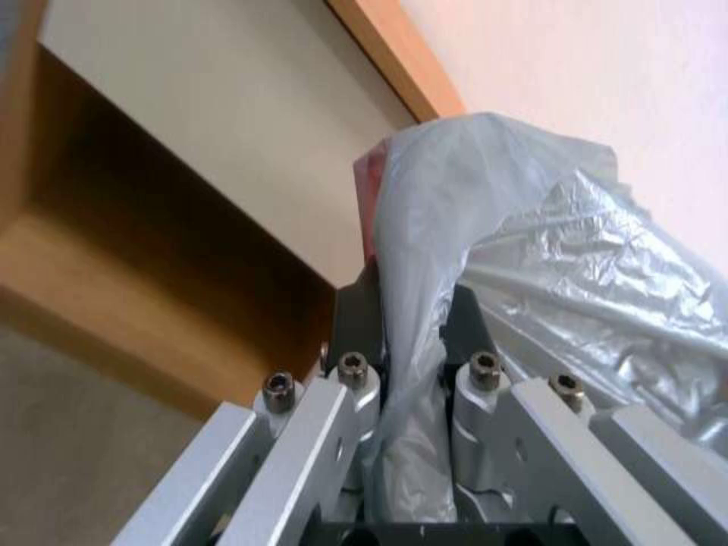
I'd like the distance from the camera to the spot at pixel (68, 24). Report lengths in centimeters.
~24.1 cm.
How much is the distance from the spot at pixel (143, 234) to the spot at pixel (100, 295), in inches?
~3.8 in.
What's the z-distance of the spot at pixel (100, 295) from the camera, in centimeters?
~41.8 cm.
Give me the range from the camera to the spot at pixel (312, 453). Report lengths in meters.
~0.072 m.
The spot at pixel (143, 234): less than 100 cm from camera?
Yes.
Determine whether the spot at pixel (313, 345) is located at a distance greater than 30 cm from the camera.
Yes.
